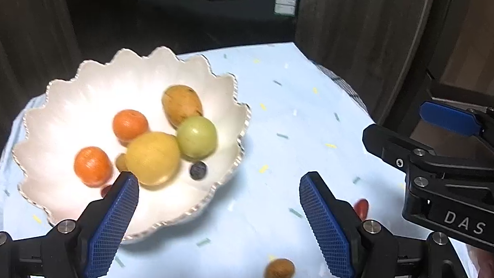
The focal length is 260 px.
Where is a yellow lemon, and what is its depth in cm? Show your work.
Position in the image: (153, 158)
Endpoints: (141, 134), (166, 184)
Apparent size = √((166 - 141)² + (184 - 134)²) = 56 px
Actual size ≈ 5.8 cm
Depth = focal length · actual size / apparent size = 260 · 5.8 / 56 = 26.9 cm
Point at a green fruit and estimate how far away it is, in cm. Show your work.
Position in the image: (196, 136)
Endpoints: (191, 116), (203, 159)
Apparent size = √((203 - 191)² + (159 - 116)²) = 45 px
Actual size ≈ 5.0 cm
Depth = focal length · actual size / apparent size = 260 · 5.0 / 45 = 28.9 cm
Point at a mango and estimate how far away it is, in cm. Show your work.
Position in the image: (182, 106)
Endpoints: (164, 111), (197, 95)
Apparent size = √((197 - 164)² + (111 - 95)²) = 37 px
Actual size ≈ 4.9 cm
Depth = focal length · actual size / apparent size = 260 · 4.9 / 37 = 34.4 cm
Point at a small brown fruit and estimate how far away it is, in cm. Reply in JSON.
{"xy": [279, 272], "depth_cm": 18.8}
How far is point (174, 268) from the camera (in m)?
0.211
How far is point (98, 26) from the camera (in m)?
0.612
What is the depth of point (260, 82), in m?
0.419
